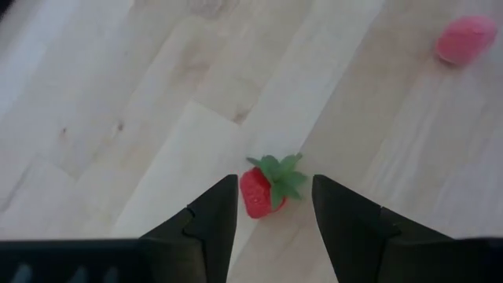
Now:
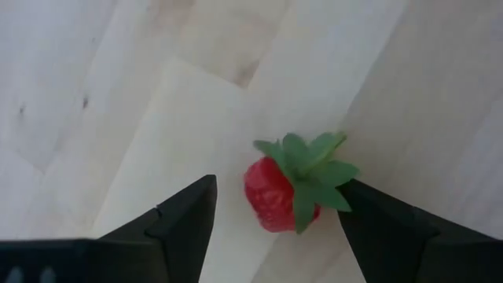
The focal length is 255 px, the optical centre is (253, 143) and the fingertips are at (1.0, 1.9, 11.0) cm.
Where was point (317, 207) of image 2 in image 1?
[284, 197]
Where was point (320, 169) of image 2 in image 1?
[286, 176]
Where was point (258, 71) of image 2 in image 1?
[249, 115]
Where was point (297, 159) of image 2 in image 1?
[273, 169]
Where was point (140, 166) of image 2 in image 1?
[161, 174]
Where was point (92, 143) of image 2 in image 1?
[122, 157]
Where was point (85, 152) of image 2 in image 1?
[115, 163]
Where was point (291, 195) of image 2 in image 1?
[268, 189]
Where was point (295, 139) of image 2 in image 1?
[271, 157]
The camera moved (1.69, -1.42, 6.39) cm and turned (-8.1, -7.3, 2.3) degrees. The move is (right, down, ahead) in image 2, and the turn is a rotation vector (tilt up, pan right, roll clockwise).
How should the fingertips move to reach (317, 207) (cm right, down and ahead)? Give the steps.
Match in image 1: (284, 197)
Lens distortion: small
Corrected for the turn = (284, 197) rotated by (8.1, 7.3, -2.3) degrees = (318, 159)
Shift in y = 159 - 207 = -48 px
Pixels from centre = 159 - 143 = 16 px
Depth = (focal length * move down - pixels from centre * move ahead) / shift = (255 * (-1.42) - 16 * 6.39) / (-48) = (-362.1 - 102.24) / (-48) = -464.34 / (-48) = 9.7 cm
Right of the camera = (x - centre x) * depth / focal length = (317 - 253) * 9.7 / 255 = 2.4 cm
Down from the camera = (y - centre y) * depth / focal length = (207 - 143) * 9.7 / 255 = 2.4 cm
Offset = (right, down, depth) - fingertips = (2.4, 2.4, 9.7) - (1.0, 1.9, 11.0) = (1.4, 0.5, -1.3) cm
Between the fingers? yes
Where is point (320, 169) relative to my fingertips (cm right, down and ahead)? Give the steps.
Match in image 1: (286, 176)
Lens distortion: small
Corrected for the turn = (286, 176) rotated by (8.1, 7.3, -2.3) degrees = (320, 138)
Shift in y = 138 - 169 = -31 px
Pixels from centre = 138 - 143 = -5 px
Depth = (focal length * move down - pixels from centre * move ahead) / shift = (255 * (-1.42) - (-5) * 6.39) / (-31) = (-362.1 - (-31.95)) / (-31) = -330.15 / (-31) = 10.6 cm
Right of the camera = (x - centre x) * depth / focal length = (320 - 253) * 10.6 / 255 = 2.8 cm
Down from the camera = (y - centre y) * depth / focal length = (169 - 143) * 10.6 / 255 = 1.1 cm
Offset = (right, down, depth) - fingertips = (2.8, 1.1, 10.6) - (1.0, 1.9, 11.0) = (1.8, -0.8, -0.4) cm
Between the fingers? yes
